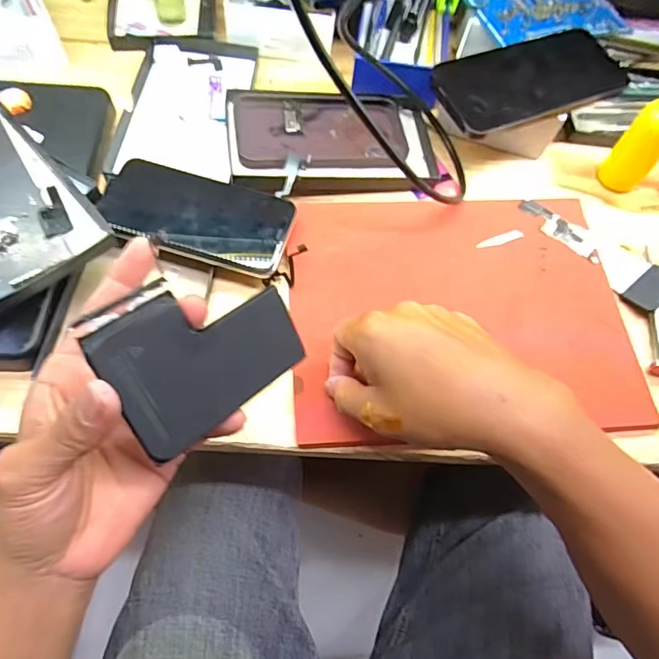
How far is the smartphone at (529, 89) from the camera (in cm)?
40.4
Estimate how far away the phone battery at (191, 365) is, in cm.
22.0
